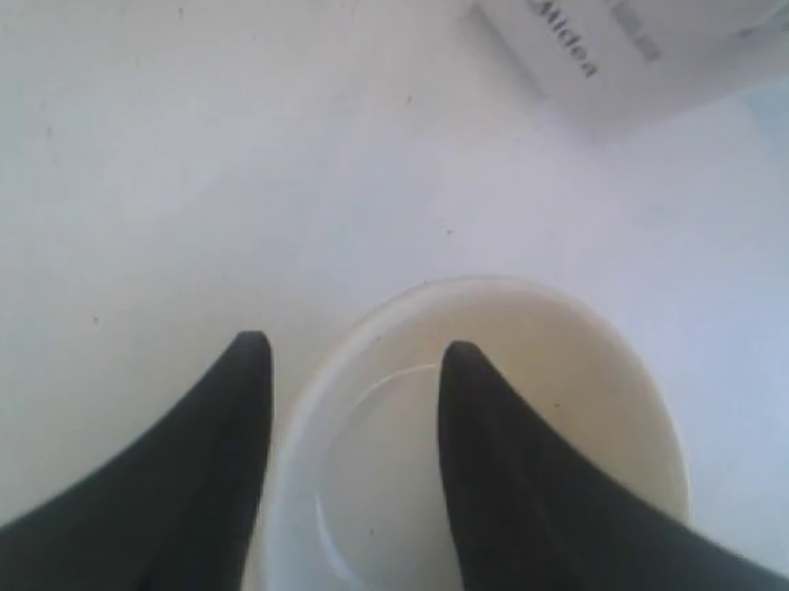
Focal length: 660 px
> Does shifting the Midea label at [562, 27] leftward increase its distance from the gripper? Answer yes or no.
no
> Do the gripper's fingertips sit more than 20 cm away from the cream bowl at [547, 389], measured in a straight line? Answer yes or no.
no
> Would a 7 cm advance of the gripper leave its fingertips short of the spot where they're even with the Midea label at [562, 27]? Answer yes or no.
yes
